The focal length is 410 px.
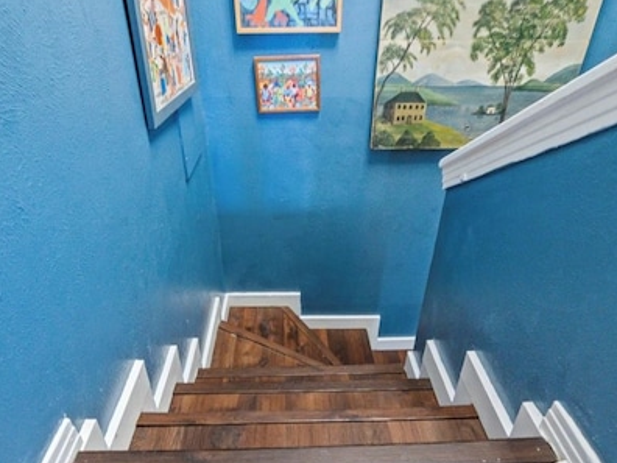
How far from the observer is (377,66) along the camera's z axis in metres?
2.28

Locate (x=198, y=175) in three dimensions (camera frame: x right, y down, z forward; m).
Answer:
(-0.58, -0.29, 2.23)

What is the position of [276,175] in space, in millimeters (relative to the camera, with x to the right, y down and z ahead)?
(-198, -338, 2619)

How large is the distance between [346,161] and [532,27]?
3.75ft

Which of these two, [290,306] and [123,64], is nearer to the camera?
[123,64]

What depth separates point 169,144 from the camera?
5.40 ft

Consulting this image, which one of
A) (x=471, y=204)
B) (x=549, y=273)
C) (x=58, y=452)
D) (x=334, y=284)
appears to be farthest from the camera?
(x=334, y=284)

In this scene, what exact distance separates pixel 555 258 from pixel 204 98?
6.43 ft

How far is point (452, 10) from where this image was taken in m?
2.12

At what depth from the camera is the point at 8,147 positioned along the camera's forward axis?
2.16 ft

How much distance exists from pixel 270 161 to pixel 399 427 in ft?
5.89

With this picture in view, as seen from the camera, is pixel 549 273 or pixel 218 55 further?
pixel 218 55

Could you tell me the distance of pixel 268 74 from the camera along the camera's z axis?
2.30m

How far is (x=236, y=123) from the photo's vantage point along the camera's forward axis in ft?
8.02

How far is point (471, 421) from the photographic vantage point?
1234 mm

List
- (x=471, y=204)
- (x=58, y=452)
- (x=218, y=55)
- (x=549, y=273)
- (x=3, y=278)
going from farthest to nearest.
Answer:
(x=218, y=55) > (x=471, y=204) > (x=549, y=273) > (x=58, y=452) > (x=3, y=278)

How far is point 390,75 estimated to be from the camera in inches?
90.4

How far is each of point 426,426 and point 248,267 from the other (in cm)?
193

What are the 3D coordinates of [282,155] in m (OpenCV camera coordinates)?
(-0.15, -0.45, 2.56)

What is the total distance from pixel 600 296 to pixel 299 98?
6.23 ft

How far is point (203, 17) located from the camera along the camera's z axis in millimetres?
2157

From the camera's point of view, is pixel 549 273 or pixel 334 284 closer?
pixel 549 273

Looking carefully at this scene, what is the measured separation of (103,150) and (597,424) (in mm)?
1233
